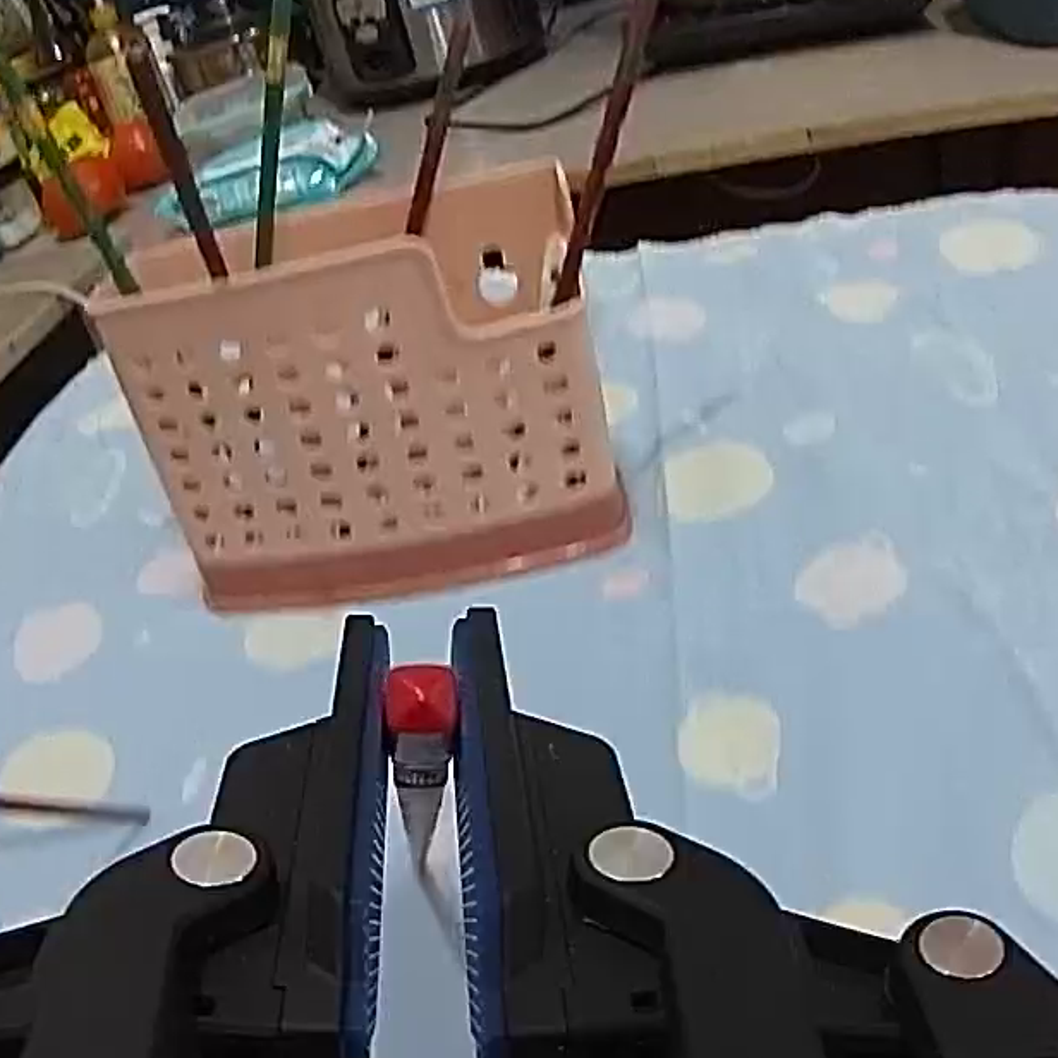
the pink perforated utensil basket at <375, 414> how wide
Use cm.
roughly 18.2 cm
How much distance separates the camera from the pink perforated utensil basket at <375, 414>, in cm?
roughly 40.1 cm
